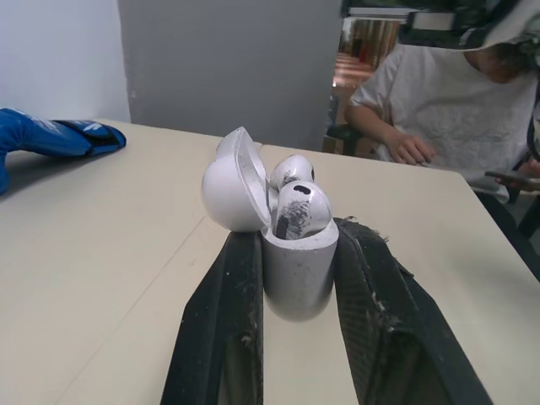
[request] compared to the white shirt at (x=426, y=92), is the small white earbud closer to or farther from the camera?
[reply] closer
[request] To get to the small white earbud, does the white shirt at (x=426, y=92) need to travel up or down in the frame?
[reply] down
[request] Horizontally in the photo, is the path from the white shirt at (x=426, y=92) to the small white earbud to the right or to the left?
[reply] left
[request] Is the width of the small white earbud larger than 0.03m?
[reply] nope
